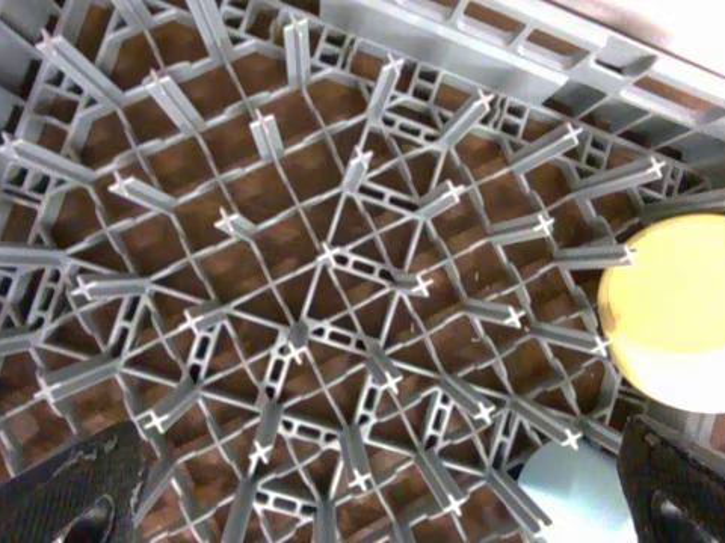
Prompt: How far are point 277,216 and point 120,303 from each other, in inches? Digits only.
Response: 4.5

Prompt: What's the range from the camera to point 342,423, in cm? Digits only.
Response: 33.0

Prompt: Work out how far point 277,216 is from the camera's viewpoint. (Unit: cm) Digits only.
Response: 33.1

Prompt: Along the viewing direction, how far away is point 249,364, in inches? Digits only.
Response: 12.8

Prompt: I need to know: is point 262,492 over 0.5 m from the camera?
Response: no

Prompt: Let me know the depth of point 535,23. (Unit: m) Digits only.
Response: 0.264

